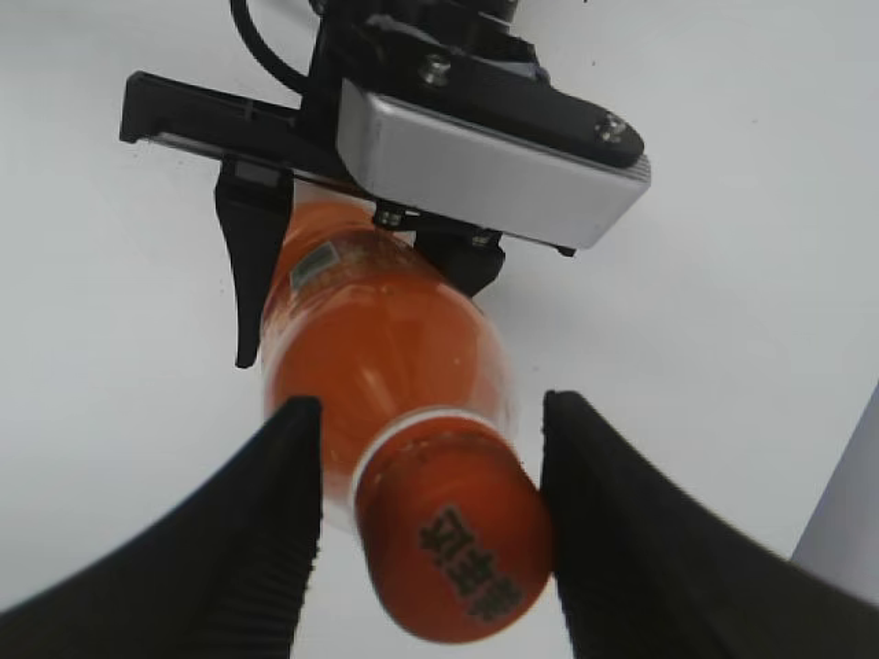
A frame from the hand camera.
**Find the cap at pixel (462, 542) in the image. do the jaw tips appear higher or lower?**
higher

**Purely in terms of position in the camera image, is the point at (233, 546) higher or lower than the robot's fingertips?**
lower

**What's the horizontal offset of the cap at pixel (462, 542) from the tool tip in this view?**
3 millimeters right

